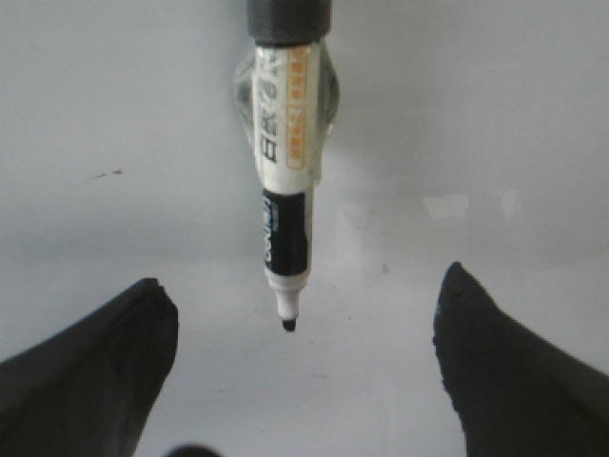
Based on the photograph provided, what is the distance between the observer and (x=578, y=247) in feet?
0.618

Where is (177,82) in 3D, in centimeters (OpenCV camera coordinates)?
(-3.8, -3.7, 13.9)

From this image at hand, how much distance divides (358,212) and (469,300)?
7.6 cm

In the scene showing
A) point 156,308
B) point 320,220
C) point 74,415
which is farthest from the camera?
point 320,220

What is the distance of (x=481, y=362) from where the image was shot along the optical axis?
0.091 m

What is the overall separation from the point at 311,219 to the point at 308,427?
157 millimetres

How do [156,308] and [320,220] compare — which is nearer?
[156,308]

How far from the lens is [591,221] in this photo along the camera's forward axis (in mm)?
181

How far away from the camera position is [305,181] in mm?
131

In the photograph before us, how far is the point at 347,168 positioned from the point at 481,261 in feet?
0.239

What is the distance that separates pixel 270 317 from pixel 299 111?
0.354ft

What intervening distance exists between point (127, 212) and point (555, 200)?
155mm

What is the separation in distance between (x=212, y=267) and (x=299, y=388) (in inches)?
3.51

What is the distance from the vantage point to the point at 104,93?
13.9cm

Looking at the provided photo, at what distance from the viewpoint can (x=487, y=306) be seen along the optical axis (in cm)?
9.6

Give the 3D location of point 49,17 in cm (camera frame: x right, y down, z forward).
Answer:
(-6.9, -5.1, 12.6)

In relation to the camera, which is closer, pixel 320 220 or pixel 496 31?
pixel 496 31

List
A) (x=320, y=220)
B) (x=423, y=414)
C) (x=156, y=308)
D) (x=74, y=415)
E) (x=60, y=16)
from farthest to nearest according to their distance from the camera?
(x=423, y=414)
(x=320, y=220)
(x=60, y=16)
(x=156, y=308)
(x=74, y=415)

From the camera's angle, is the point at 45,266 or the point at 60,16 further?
the point at 45,266

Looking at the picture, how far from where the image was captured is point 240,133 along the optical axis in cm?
14.9

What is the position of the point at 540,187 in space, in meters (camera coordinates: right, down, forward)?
(0.085, -0.007, 0.170)

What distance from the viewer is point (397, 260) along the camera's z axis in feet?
0.612

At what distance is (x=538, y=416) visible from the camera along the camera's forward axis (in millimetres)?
74
